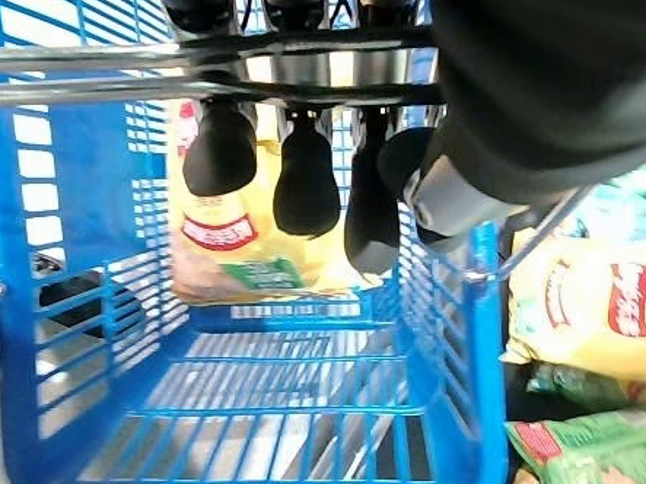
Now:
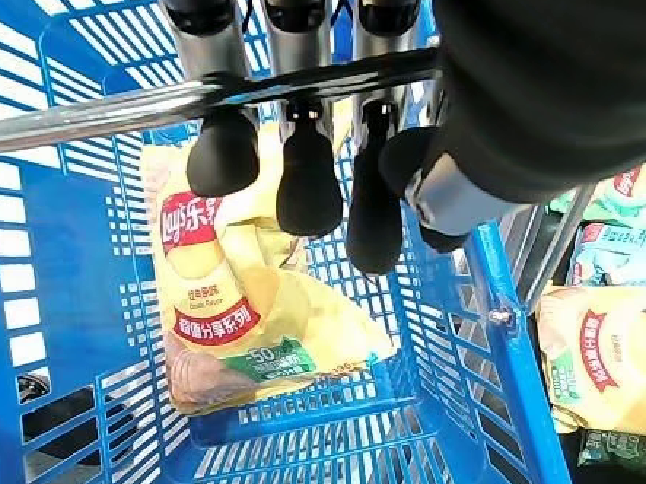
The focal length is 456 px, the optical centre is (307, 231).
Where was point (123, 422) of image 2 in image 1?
[127, 302]
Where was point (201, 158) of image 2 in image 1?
moved
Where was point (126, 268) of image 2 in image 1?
[140, 165]
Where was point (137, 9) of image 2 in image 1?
out of view
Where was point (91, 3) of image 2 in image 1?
out of view
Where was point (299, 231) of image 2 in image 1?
moved
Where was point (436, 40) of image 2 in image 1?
out of view
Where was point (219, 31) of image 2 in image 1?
on the gripper
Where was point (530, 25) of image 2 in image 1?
on the gripper
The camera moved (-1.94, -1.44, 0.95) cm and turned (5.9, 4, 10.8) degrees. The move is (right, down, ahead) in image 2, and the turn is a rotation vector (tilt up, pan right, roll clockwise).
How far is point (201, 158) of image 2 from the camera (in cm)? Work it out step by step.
Same point in image 1: it moved, so can't triangulate
Depth by eye ≈ 11.6 cm
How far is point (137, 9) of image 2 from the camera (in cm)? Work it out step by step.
Same point in image 1: out of view, so can't triangulate
Depth by eye ≈ 30.1 cm
